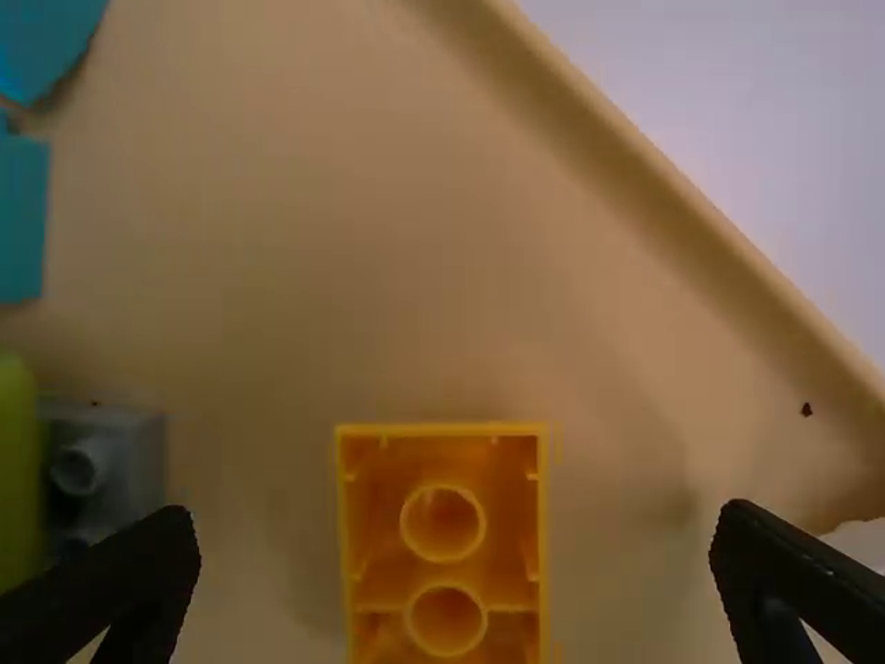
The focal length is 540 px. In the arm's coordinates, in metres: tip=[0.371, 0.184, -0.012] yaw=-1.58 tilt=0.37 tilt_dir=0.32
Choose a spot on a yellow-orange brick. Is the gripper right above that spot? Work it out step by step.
Yellow-orange brick: at (443, 541)
Spot straight below the gripper: (457, 533)
Gap right in the picture ≈ -0.002 m
Gap up in the picture ≈ 0.001 m
Picture right, in the arm's axes = (cos(yaw), sin(yaw)) = (cos(-1.58), sin(-1.58)) = (-0.009, -1.000)
Picture up, in the arm's axes = (-sin(yaw), cos(yaw)) = (1.000, -0.009)
Move = gap right * picture right + gap up * picture up = -0.002 * (-0.009, -1.000) + 0.001 * (1.000, -0.009) = (0.001, 0.002) m
New position = tip + move = (0.371, 0.184) + (0.001, 0.002) = (0.372, 0.186) m
Length of the move = sqrt(0.001^2 + 0.002^2) = 0.002 m
Lined up (within 0.02 m)? 0.002 < 0.02, so yes
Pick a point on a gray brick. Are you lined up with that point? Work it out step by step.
Gray brick: at (109, 477)
Spot straight below the gripper: (457, 533)
Gap right in the picture ≈ -0.067 m
Gap up in the picture ≈ 0.007 m
Picture right, in the arm's axes = (cos(yaw), sin(yaw)) = (cos(-1.58), sin(-1.58)) = (-0.009, -1.000)
Picture up, in the arm's axes = (-sin(yaw), cos(yaw)) = (1.000, -0.009)
Move = gap right * picture right + gap up * picture up = -0.067 * (-0.009, -1.000) + 0.007 * (1.000, -0.009) = (0.008, 0.067) m
New position = tip + move = (0.371, 0.184) + (0.008, 0.067) = (0.379, 0.251) m
Length of the move = sqrt(0.008^2 + 0.067^2) = 0.067 m
Lined up (within 0.02 m)? 0.067 >= 0.02, so no
